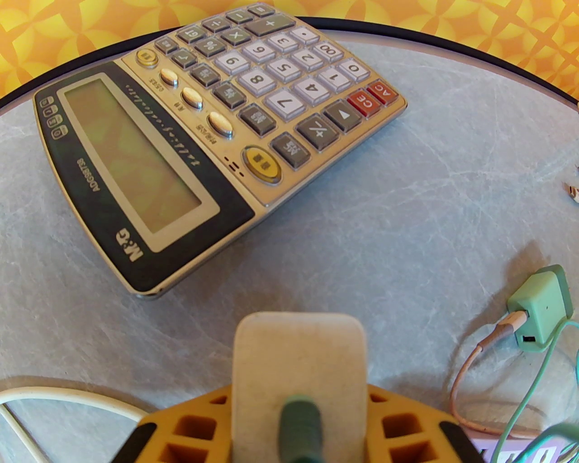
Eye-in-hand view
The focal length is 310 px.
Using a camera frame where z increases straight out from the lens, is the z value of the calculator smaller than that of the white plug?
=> no
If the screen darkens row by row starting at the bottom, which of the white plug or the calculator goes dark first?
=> the white plug
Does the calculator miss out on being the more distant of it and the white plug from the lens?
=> no
